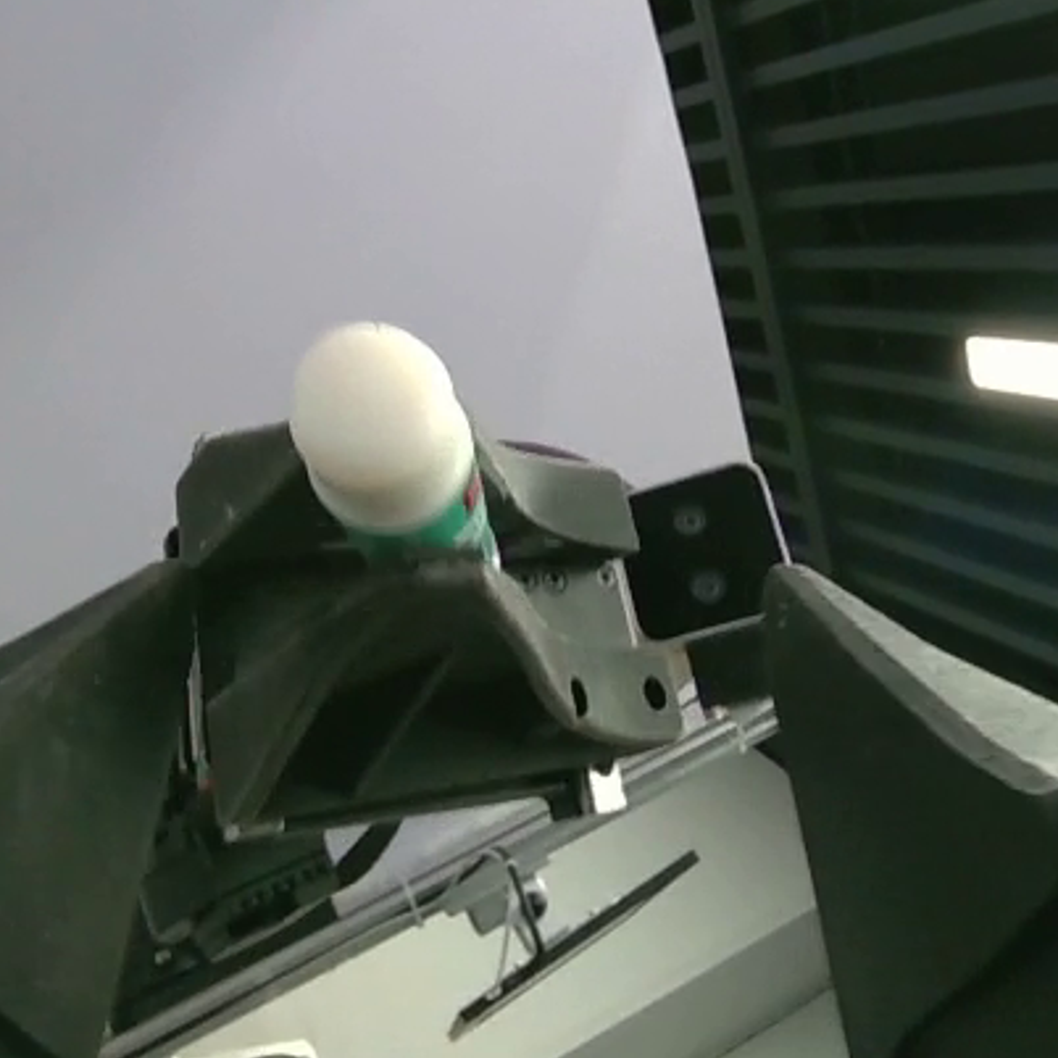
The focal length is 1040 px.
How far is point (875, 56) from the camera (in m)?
2.227
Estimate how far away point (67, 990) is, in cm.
10.6
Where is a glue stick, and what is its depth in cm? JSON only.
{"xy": [385, 440], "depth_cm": 11.0}
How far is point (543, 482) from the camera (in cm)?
21.8
